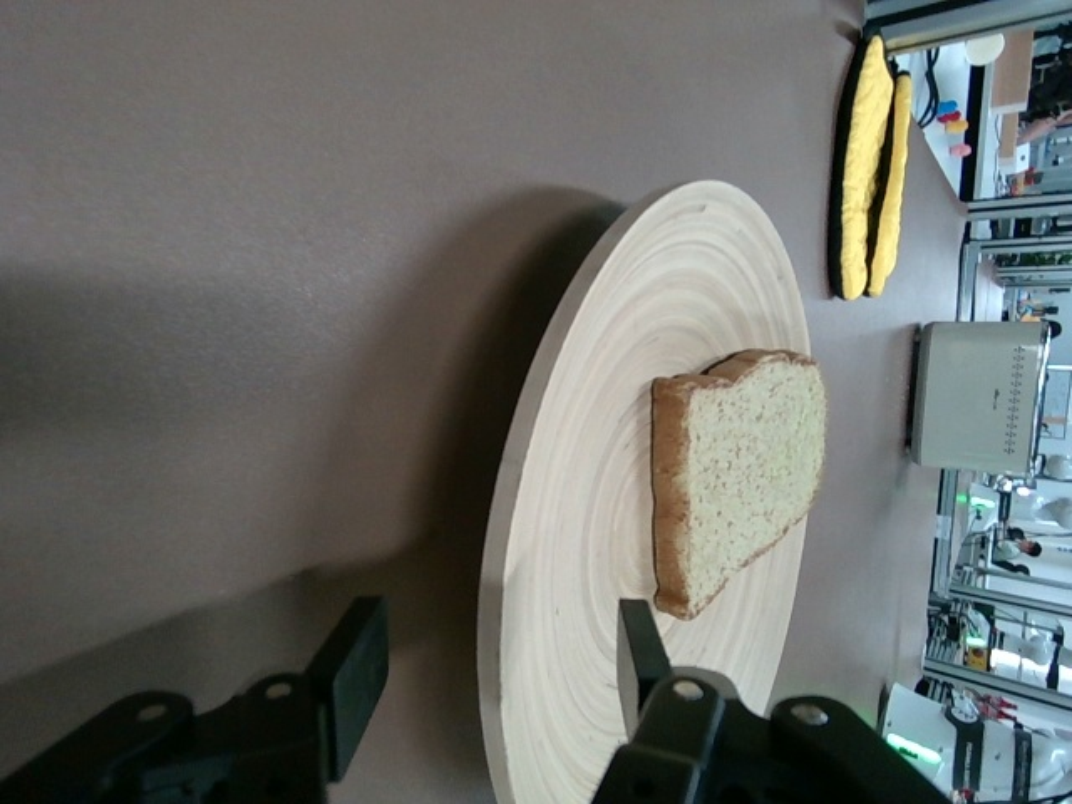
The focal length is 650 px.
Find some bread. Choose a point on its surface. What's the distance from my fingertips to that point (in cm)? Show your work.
Where the fingertips would meet: at (500, 654), depth: about 16.4 cm
Bread: at (739, 427), depth: about 31.6 cm
Forward = object depth - fingertip depth = 31.6 - 16.4 = 15.2 cm
Right of the fingertips: about 10.7 cm
Down from the fingertips: about -5.3 cm
Distance = sqrt(forward^2 + right^2 + down^2) = sqrt(15.2^2 + 10.7^2 + (-5.3)^2) = 19.3 cm
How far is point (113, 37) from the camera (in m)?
0.128
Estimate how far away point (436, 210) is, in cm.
20.1
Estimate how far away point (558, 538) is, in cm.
23.0
